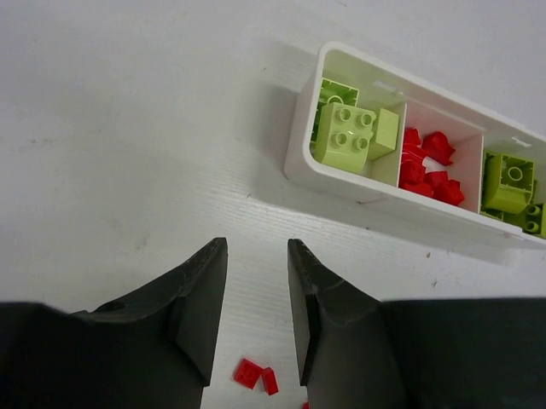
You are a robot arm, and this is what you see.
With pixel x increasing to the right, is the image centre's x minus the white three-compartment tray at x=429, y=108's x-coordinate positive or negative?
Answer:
negative
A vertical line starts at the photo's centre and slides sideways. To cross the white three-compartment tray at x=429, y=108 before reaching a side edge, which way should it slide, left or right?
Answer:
right
